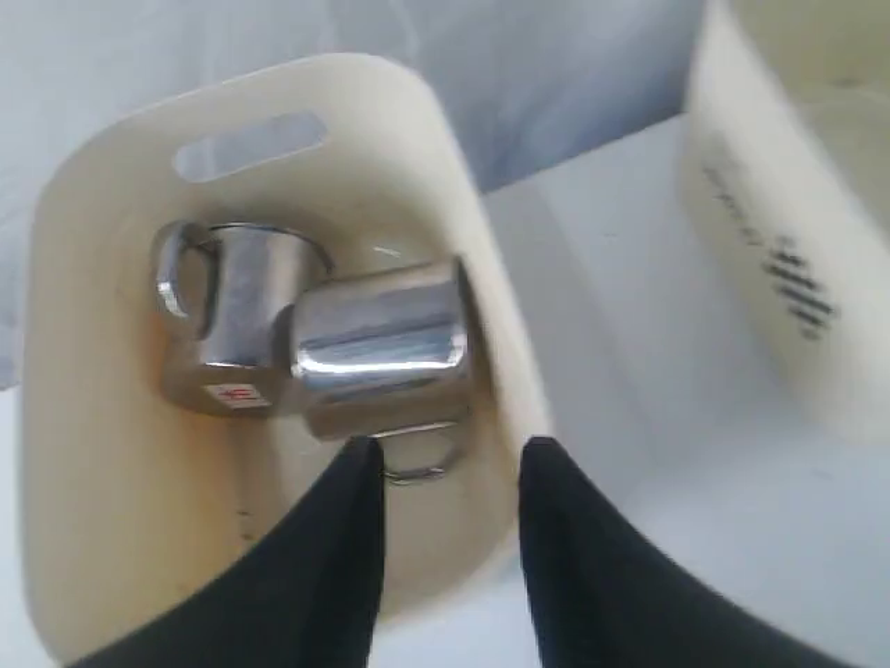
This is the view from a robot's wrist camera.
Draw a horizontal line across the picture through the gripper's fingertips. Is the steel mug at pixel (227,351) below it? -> No.
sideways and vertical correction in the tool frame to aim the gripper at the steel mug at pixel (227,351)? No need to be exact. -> Go 0.11 meters left and 0.07 meters down.
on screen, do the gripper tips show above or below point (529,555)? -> The gripper tips appear above point (529,555) in the picture.
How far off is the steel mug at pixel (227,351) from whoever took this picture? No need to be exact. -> 0.35 meters.
